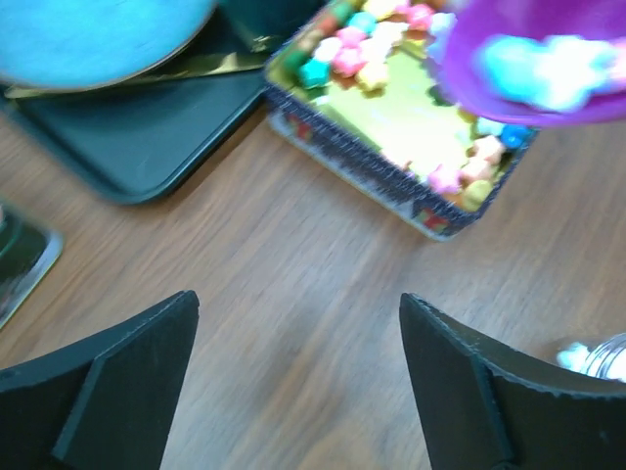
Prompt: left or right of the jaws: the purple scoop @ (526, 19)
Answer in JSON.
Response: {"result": "right"}

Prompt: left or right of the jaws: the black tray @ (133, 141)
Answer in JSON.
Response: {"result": "left"}

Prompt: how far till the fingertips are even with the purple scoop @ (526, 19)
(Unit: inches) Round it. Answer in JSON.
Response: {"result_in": 3}

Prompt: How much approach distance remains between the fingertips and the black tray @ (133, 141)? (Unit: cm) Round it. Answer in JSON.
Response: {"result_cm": 17}

